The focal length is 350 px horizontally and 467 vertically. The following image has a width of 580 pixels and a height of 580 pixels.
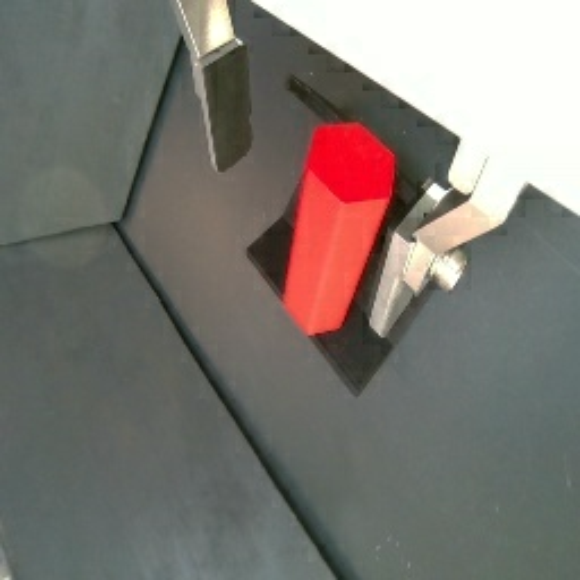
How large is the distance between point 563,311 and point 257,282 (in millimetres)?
224

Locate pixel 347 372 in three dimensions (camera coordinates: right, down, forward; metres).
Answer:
(0.045, 0.044, 0.248)

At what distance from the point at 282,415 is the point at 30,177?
33.0 centimetres

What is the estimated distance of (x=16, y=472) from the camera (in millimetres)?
325

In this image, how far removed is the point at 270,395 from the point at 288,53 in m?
0.223

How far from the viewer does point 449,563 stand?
25.8cm

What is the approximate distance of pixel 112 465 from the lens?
0.326 metres

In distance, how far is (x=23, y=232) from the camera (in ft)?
1.329

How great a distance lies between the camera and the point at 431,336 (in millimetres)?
250

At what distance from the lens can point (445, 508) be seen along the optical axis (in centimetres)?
25.6

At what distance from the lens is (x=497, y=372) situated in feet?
0.758

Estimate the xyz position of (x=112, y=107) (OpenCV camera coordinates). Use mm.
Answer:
(-174, -139, 356)

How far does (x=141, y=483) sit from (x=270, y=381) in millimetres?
137

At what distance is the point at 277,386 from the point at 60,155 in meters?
0.293

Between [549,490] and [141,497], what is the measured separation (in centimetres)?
31.5

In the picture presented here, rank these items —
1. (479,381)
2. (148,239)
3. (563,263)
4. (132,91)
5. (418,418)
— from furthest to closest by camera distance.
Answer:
(148,239), (132,91), (418,418), (479,381), (563,263)

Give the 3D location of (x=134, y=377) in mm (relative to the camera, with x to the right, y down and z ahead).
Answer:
(-150, 66, 355)

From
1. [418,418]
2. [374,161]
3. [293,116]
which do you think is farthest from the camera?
[293,116]

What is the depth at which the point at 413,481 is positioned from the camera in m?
0.266

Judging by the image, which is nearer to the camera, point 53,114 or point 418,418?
point 418,418

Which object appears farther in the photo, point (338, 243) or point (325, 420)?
point (325, 420)

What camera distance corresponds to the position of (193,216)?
1.170ft
